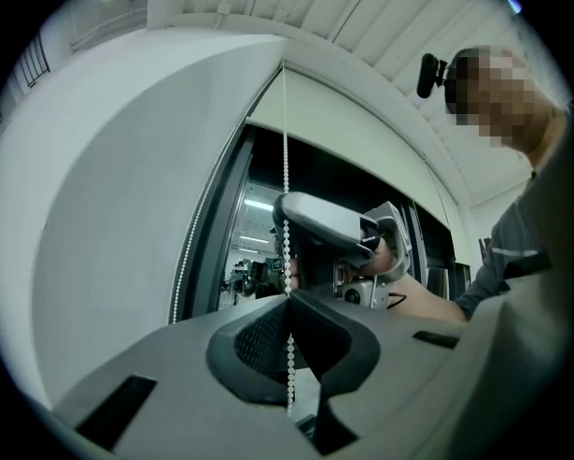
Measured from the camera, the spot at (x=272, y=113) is 384 mm away.
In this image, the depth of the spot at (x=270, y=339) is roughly 76 mm.
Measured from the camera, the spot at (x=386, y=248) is 141 mm away.
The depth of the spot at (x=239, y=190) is 353 mm.
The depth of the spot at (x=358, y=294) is 134 mm.
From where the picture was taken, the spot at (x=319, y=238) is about 123 mm away.
